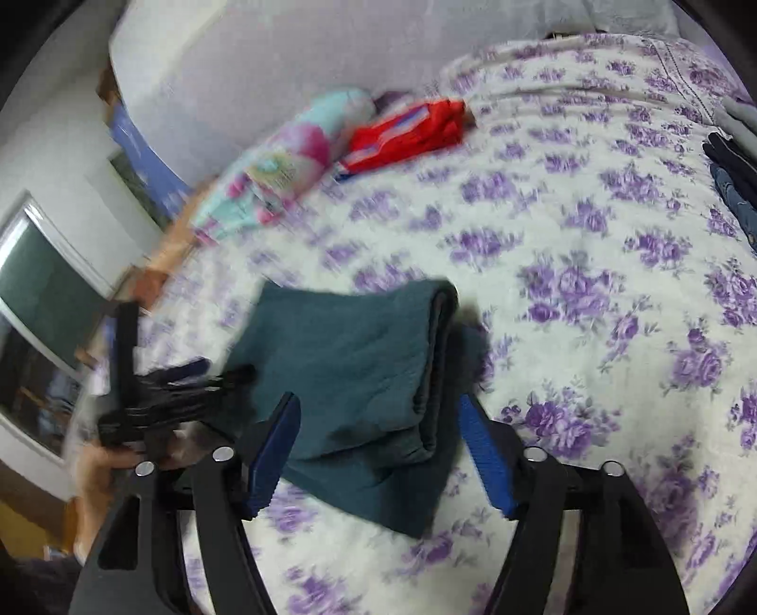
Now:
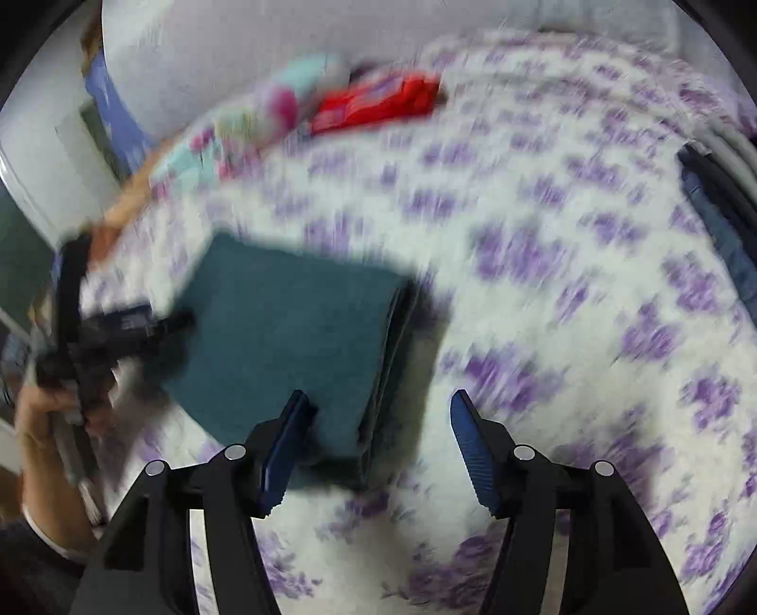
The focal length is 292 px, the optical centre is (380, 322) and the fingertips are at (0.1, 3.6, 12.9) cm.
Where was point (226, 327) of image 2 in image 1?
[284, 373]
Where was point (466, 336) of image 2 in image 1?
[523, 383]
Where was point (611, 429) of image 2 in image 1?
[662, 463]
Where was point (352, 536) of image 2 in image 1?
[417, 579]
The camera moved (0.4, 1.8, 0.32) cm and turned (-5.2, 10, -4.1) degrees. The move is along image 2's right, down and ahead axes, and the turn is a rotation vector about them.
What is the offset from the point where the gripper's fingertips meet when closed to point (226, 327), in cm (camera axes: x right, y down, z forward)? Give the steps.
In image 1: (284, 373)
Lens distortion: too large to triangulate
Depth ≈ 20.5 cm
Right of the camera ≈ -12.0 cm
Down from the camera ≈ 0.4 cm
Offset = (right, down, depth) − fingertips = (-12.0, 0.4, 20.5) − (0.1, 3.6, 12.9) = (-12.1, -3.2, 7.6) cm
Is that point where the fingertips would close? no
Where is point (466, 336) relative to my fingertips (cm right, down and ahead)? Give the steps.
In image 1: (523, 383)
Lens distortion: too large to triangulate
Depth ≈ 16.3 cm
Right of the camera ≈ 5.0 cm
Down from the camera ≈ 0.8 cm
Offset = (right, down, depth) − fingertips = (5.0, 0.8, 16.3) − (0.1, 3.6, 12.9) = (4.9, -2.8, 3.4) cm
Is that point where the fingertips would close? no
